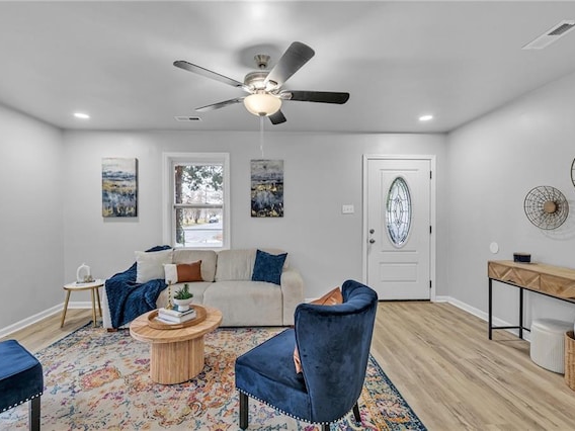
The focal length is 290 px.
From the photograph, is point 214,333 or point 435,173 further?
point 435,173

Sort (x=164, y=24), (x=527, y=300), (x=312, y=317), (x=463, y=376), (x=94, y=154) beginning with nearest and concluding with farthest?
(x=312, y=317), (x=164, y=24), (x=463, y=376), (x=527, y=300), (x=94, y=154)

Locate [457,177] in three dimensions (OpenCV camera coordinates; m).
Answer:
(2.41, -0.54, 4.25)

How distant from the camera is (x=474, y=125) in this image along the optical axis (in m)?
3.89

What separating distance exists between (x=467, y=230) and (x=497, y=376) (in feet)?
6.88

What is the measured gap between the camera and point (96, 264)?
4.12 metres

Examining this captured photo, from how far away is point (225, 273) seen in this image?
154 inches

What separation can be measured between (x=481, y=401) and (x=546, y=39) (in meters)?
2.58

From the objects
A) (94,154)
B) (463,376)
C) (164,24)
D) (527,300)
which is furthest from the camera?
(94,154)

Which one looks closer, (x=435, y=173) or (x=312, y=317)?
(x=312, y=317)

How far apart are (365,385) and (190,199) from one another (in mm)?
3374

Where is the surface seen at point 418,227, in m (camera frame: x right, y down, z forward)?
(1.96, 0.18, 4.45)

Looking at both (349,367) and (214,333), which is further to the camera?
(214,333)

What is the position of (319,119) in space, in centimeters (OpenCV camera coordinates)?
(41, -124, 379)

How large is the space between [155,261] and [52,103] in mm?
2091

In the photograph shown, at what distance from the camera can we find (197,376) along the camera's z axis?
7.72 feet

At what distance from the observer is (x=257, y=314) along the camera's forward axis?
11.1ft

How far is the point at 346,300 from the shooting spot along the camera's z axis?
69.6 inches

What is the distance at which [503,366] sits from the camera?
2572 mm

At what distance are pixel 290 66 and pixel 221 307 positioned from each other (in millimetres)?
2623

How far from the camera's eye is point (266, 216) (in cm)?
433

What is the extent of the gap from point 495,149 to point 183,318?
387 centimetres

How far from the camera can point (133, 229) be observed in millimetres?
4174
